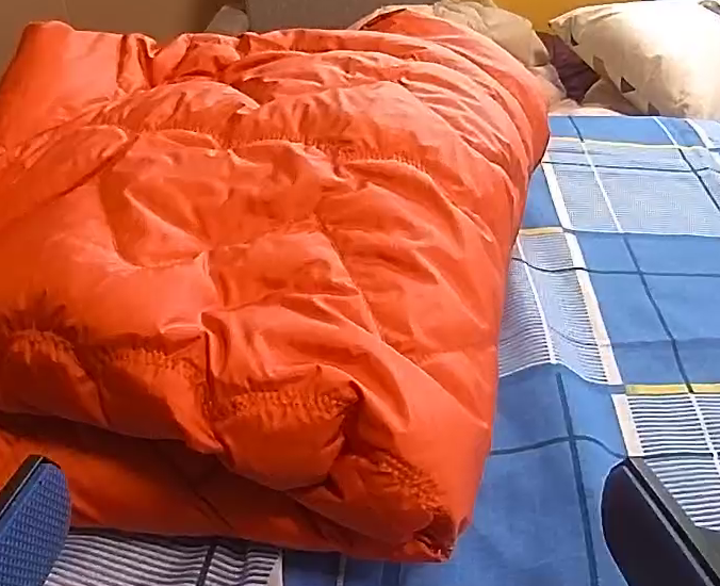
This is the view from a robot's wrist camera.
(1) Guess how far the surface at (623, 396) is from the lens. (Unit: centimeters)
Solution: 31.1 cm
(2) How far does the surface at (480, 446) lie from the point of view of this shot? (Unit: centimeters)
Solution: 21.1 cm
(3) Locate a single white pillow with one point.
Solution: (709, 63)
